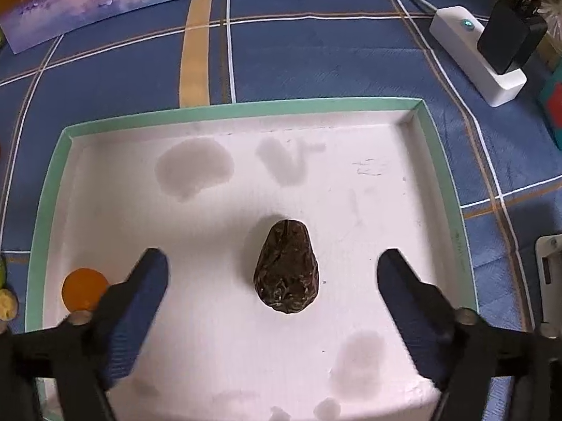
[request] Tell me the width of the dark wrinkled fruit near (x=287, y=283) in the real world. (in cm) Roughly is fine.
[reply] Roughly 3 cm.
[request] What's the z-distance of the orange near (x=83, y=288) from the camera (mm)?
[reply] Roughly 166 mm.
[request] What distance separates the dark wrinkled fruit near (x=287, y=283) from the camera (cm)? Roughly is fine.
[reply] Roughly 16 cm.
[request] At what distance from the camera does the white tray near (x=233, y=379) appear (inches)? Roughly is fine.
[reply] Roughly 6 in.
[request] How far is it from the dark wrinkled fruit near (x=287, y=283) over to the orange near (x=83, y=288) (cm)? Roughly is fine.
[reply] Roughly 13 cm.
